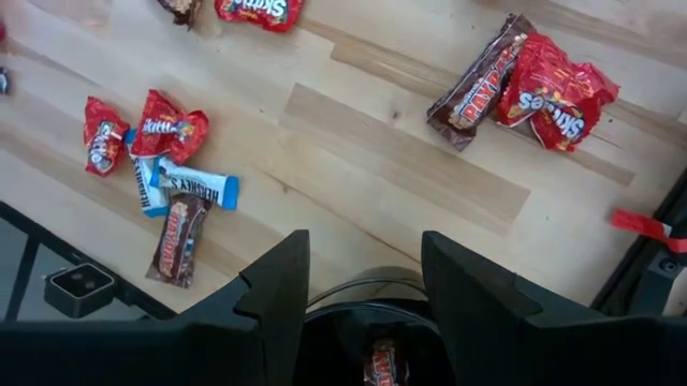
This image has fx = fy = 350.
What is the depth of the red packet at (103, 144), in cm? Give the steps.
Actual size ≈ 7.2 cm
Opposite edges: (100, 175), (108, 105)
Size in the image = √((108 − 100)² + (175 − 105)²) = 70 px
Depth = focal length × actual size ÷ size in the image = 350 × 7.2 ÷ 70 = 36.0 cm
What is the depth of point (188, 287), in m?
0.369
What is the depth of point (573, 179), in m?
0.268
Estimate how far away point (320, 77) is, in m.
0.307
